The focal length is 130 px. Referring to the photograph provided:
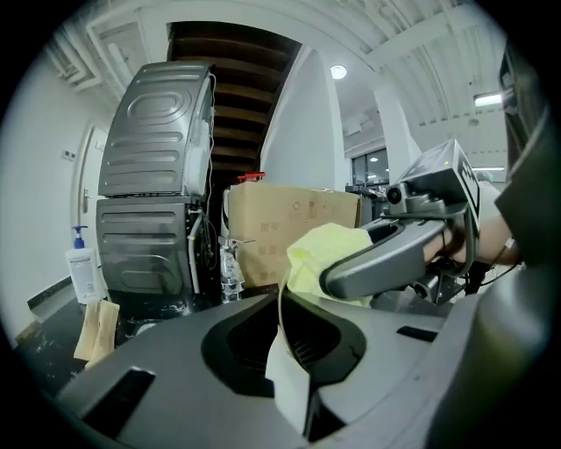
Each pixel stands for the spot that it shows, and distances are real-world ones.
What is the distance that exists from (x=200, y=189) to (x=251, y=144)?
1405 millimetres

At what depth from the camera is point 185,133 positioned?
0.451m

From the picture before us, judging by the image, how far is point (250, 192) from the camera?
363 millimetres

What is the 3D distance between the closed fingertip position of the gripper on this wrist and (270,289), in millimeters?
310

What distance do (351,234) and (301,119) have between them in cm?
134.2

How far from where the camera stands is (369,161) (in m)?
4.713

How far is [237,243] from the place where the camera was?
0.985ft

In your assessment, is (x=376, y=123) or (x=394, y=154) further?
(x=376, y=123)

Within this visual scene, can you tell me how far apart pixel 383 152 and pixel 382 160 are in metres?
0.359

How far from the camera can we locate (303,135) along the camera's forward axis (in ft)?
3.335

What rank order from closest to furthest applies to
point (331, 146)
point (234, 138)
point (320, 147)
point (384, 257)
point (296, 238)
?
point (384, 257)
point (296, 238)
point (331, 146)
point (320, 147)
point (234, 138)

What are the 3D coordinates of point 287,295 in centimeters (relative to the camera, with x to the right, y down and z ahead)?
(0.6, 5.6, 9.7)

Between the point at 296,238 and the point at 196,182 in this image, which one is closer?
the point at 296,238

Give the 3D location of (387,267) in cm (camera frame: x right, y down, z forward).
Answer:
(7.0, 2.8, 7.1)

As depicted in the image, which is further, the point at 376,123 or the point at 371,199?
the point at 376,123

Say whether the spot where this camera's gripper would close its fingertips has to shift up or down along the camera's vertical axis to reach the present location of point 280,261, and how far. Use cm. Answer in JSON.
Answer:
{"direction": "down", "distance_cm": 7.2}

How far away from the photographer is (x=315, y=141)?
889 mm

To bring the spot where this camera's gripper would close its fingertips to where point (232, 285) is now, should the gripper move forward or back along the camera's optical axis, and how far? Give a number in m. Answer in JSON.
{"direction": "forward", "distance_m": 0.089}

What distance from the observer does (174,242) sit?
19.13 inches

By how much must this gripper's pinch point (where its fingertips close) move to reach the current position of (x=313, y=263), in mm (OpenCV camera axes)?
(20, -21, -2)

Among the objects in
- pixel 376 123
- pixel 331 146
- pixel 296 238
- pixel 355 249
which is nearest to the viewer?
pixel 355 249

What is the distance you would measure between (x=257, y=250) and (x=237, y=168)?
75.29 inches

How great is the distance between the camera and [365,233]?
0.332ft

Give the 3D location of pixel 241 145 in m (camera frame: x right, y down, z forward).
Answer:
(-0.553, -1.131, 1.672)

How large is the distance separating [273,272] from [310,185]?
2.469 feet

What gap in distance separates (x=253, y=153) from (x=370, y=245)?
2083mm

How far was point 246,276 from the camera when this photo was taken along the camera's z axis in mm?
400
